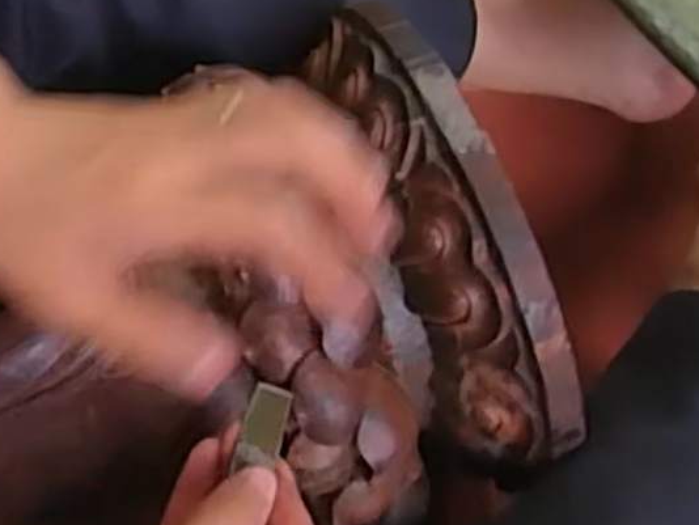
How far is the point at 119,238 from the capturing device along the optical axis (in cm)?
31.4

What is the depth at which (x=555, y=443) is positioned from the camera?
456mm

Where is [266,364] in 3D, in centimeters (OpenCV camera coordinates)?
(-3.3, 4.0, 41.5)

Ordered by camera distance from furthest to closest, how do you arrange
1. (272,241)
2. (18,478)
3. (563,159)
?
(563,159) > (18,478) > (272,241)

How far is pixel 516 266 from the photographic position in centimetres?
41.9

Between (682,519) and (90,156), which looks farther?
(682,519)

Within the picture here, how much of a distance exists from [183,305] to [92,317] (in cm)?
2.9

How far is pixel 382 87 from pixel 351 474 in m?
0.162

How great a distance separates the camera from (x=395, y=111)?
440mm

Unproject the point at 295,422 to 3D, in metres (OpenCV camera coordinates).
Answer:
(-0.022, 0.062, 0.421)

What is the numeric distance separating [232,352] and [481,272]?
5.19 inches

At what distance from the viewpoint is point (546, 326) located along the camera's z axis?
1.393 ft

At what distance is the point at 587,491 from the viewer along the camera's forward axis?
1.474 ft

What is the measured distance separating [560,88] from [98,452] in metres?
0.345

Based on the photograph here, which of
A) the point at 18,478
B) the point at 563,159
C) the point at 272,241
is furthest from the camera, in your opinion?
the point at 563,159

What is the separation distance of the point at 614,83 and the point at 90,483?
0.377 meters

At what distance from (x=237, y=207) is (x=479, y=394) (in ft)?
0.592

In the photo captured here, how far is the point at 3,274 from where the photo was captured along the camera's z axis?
326 mm

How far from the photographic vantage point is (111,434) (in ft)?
1.434

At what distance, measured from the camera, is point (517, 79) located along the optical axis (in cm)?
61.4

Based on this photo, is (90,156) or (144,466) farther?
(144,466)

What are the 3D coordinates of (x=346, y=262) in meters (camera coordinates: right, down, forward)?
(-0.001, 0.000, 0.321)
